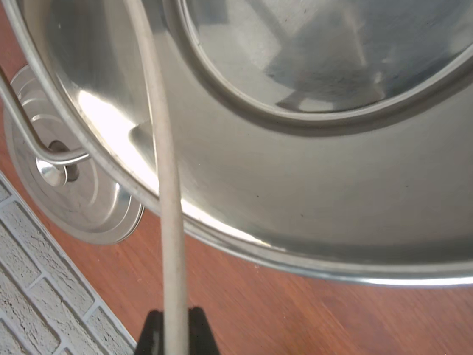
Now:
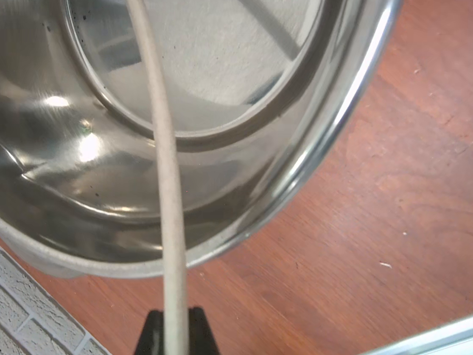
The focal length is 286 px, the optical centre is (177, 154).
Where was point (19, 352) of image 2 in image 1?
[29, 309]
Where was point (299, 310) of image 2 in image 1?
[361, 321]
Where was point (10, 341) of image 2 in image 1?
[21, 297]
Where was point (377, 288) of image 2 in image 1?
[467, 316]
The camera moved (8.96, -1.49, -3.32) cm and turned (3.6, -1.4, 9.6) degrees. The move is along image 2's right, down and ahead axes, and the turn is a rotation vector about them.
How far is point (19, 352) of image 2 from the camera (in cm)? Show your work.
Same point in image 1: (29, 309)
Lens distortion: small, but non-square pixels can throw off triangulation
Estimated depth ≈ 51.7 cm
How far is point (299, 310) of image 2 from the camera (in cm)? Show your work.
Same point in image 1: (361, 321)
Lens distortion: small, but non-square pixels can throw off triangulation
Estimated depth ≈ 31.4 cm
